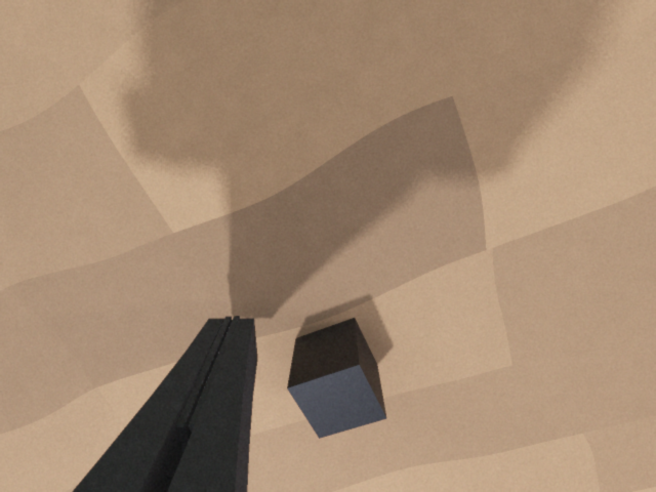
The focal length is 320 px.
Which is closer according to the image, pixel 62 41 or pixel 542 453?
pixel 62 41

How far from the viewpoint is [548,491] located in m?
0.17

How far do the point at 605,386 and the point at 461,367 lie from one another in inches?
2.56

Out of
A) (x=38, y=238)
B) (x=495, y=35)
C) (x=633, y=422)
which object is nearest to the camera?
(x=495, y=35)

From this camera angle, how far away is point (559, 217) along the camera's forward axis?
0.11 meters

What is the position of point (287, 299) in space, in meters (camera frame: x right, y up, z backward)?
(-0.016, -0.021, -0.127)

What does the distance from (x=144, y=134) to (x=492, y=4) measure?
11.1cm

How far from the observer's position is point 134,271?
12.4cm

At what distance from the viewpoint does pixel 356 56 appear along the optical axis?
9.5 cm

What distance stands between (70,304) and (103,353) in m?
0.03

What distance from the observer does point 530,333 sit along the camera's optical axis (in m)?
0.13

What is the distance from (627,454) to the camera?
0.516ft

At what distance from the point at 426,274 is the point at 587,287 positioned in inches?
2.44

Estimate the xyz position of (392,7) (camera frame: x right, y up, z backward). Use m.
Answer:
(0.018, 0.067, -0.090)

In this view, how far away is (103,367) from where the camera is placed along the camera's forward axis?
0.14 m

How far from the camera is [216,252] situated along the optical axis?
0.12m

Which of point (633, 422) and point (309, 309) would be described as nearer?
point (309, 309)
